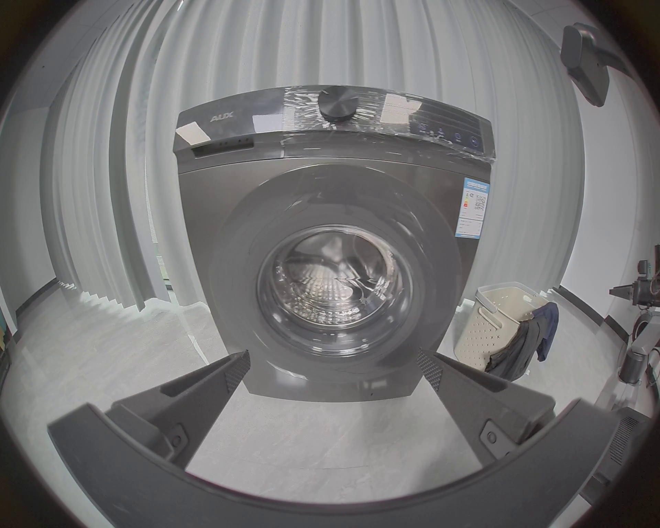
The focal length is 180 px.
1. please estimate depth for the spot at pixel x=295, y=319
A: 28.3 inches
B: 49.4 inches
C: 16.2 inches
C
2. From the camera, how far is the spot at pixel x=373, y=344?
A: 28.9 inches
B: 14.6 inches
B
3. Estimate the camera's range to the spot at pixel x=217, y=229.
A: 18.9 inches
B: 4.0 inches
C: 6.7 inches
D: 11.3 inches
D
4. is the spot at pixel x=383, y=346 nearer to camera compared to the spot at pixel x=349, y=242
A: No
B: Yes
A
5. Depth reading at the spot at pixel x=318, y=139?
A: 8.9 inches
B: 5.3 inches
A
